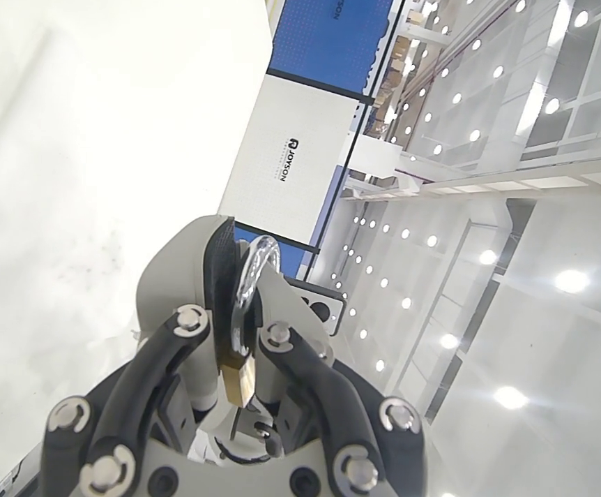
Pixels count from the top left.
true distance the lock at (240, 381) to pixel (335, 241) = 278 inches
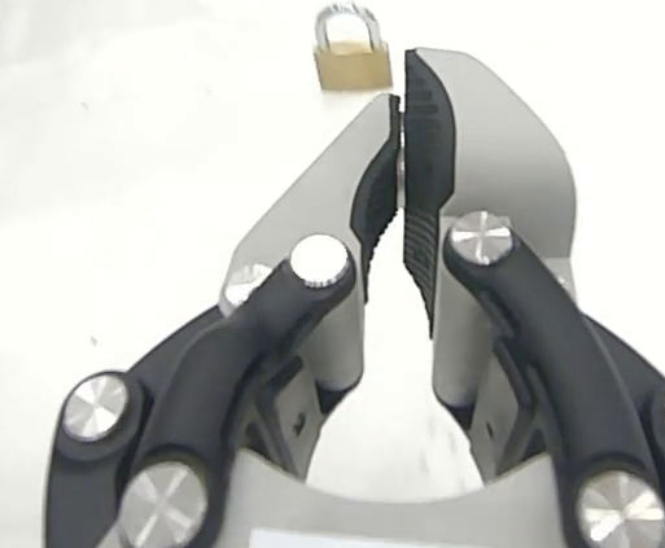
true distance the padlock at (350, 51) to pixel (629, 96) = 6 inches
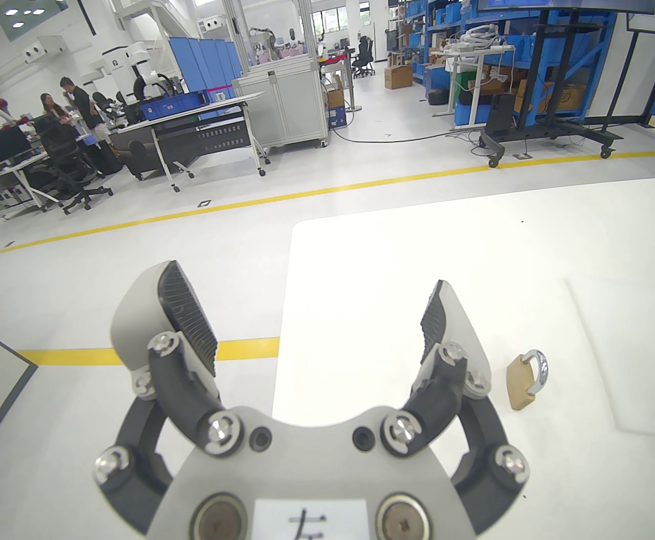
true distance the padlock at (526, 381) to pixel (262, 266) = 60 inches
